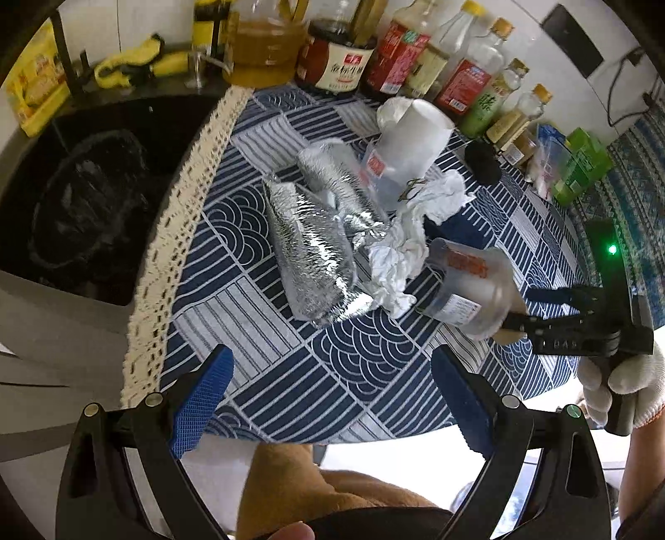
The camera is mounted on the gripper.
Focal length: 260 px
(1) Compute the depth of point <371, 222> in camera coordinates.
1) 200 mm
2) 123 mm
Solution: 1
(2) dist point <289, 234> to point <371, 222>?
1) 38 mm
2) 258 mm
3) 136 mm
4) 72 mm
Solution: 4
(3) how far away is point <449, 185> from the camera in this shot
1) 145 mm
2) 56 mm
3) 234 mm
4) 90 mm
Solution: 3
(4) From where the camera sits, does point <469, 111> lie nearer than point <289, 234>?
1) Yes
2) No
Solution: 2
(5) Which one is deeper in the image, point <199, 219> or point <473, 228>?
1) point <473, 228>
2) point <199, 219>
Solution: 1
